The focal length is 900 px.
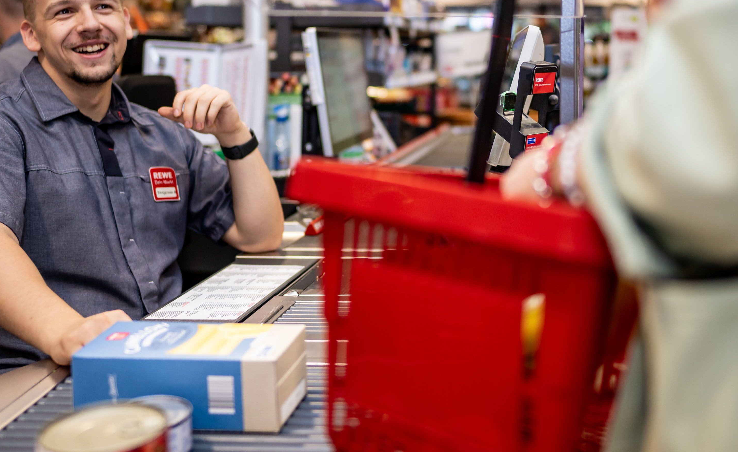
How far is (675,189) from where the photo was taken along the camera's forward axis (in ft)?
1.80

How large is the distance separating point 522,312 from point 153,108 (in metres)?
2.75

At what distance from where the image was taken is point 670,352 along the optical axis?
58 centimetres

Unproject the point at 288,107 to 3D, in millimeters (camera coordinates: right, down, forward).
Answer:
(-313, -464, 3523)

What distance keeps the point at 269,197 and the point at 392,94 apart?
282 centimetres

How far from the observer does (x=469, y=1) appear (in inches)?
719

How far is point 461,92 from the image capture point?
955cm

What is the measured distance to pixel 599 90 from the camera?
71 centimetres

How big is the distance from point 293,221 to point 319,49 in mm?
770

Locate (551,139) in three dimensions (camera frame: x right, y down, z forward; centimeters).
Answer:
(16, -7, 78)

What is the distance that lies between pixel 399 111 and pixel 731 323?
4748 mm

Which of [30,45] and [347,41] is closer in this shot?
[30,45]

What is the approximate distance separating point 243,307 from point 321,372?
1.15 feet

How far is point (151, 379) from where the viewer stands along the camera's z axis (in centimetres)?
109

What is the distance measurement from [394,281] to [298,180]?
12 cm

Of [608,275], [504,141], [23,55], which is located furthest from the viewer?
[23,55]

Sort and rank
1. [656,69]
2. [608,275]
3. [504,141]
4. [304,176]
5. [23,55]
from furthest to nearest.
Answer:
1. [23,55]
2. [504,141]
3. [304,176]
4. [608,275]
5. [656,69]

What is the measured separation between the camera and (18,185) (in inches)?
77.8

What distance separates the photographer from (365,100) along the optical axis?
413 cm

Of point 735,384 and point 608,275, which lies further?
point 608,275

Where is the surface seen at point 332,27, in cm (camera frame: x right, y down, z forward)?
(-16, -87, 393)

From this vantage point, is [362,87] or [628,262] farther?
[362,87]

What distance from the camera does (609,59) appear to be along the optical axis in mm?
9332
